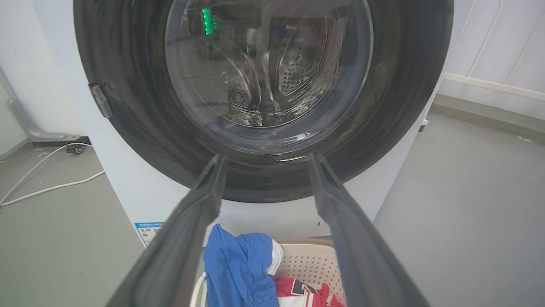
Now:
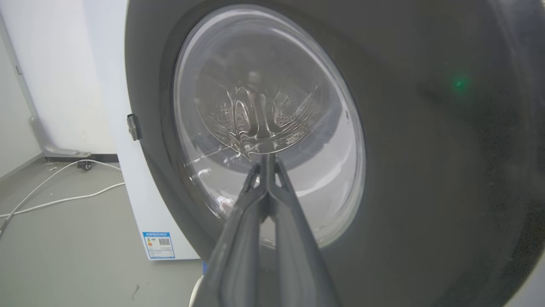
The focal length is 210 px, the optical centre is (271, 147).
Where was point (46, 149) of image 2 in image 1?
[31, 133]
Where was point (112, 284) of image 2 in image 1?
[109, 278]
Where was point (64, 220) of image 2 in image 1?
[55, 210]
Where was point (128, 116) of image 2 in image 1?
[90, 84]
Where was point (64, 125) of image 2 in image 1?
[47, 106]
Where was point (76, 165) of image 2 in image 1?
[66, 149]
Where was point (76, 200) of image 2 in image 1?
[67, 187]
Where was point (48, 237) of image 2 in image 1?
[38, 229]
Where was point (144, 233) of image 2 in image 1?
[136, 224]
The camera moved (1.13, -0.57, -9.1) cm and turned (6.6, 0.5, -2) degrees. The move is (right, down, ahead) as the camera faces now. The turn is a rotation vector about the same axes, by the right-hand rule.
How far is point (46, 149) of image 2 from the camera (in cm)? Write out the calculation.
Match in image 1: (31, 133)
Lens distortion: too large to triangulate
Estimated depth ≈ 97.3 cm
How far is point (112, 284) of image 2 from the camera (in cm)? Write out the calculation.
Match in image 1: (109, 278)
Lens distortion: too large to triangulate
Estimated depth ≈ 54.9 cm
